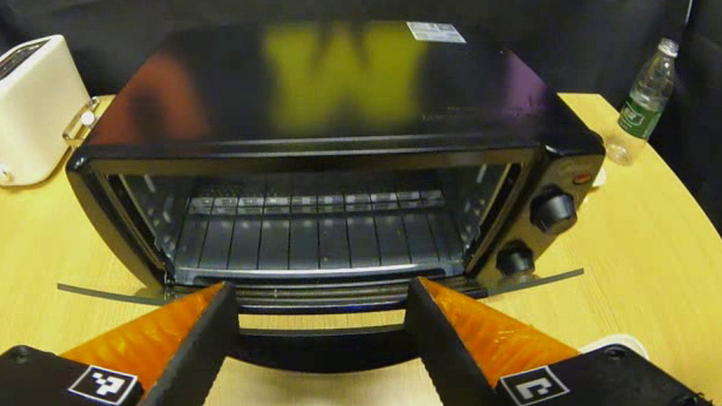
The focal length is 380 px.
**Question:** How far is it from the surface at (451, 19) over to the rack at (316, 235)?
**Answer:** About 53.7 centimetres.

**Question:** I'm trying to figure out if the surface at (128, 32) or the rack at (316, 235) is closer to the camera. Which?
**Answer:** The rack at (316, 235) is closer.

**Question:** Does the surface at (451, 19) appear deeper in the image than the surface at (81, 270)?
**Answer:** Yes

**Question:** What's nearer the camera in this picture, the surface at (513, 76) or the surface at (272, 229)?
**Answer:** The surface at (513, 76) sits closer.

